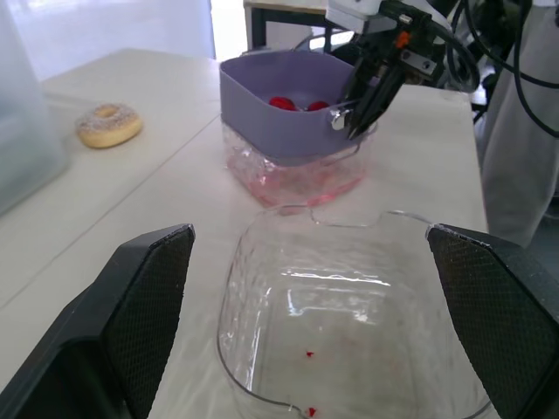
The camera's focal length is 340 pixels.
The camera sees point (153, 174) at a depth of four hundred twenty-six millimetres.
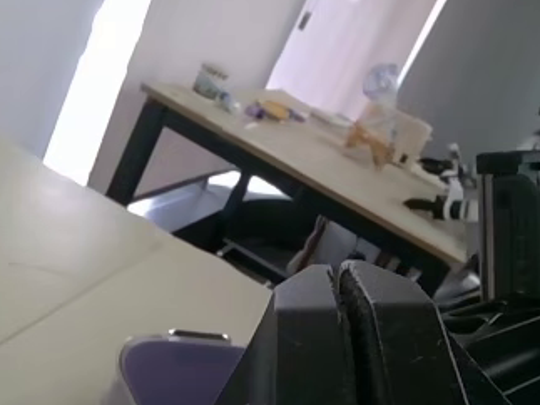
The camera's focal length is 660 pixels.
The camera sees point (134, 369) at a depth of three hundred seventy-five millimetres.
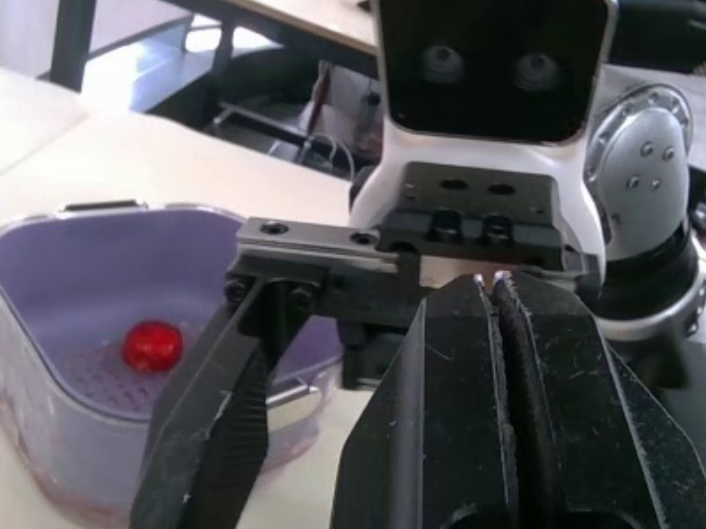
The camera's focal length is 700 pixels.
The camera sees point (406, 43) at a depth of one hundred twenty-two millimetres.
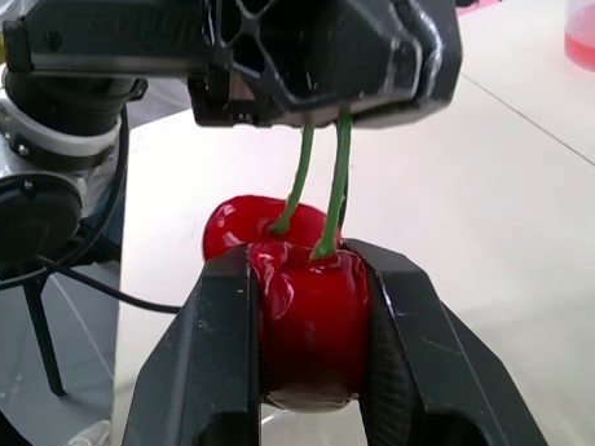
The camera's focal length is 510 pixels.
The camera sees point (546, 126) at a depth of four hundred fifty-three millimetres.
